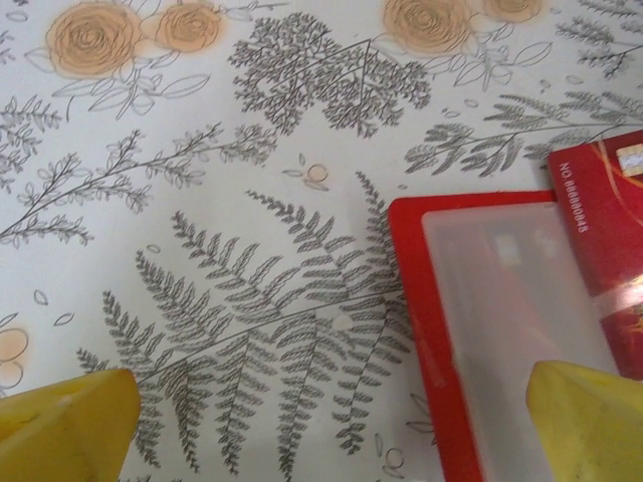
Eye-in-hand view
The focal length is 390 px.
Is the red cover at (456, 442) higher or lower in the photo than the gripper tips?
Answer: Lower
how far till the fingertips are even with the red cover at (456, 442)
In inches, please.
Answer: ~0.3 in
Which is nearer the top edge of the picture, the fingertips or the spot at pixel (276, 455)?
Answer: The fingertips
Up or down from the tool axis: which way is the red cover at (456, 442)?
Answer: Down
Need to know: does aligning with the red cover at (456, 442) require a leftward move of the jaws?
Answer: No
